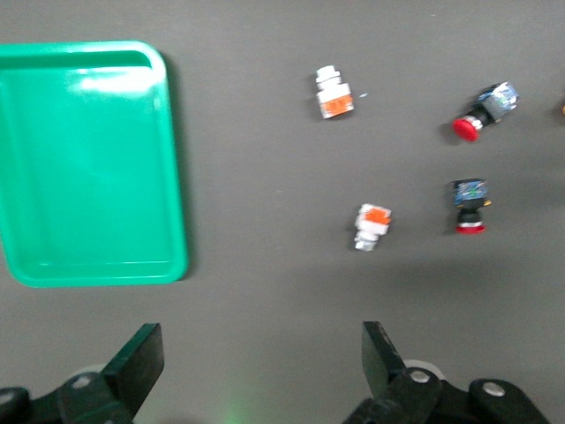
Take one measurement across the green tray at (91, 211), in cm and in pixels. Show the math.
Real span ≈ 33.4 cm
Edges: (87, 43), (95, 285)
Span in pixels = sqrt((95 - 87)^2 + (285 - 43)^2) = 242 px
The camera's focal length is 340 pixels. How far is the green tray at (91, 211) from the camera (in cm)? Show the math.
Distance = focal length * real span / span in pixels = 340 * 33.4 / 242 = 46.9 cm
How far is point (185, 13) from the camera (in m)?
0.44
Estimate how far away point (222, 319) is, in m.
0.55
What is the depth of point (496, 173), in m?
0.49
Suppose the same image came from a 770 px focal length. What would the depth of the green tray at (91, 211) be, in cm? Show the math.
Distance = focal length * real span / span in pixels = 770 * 33.4 / 242 = 106.3 cm
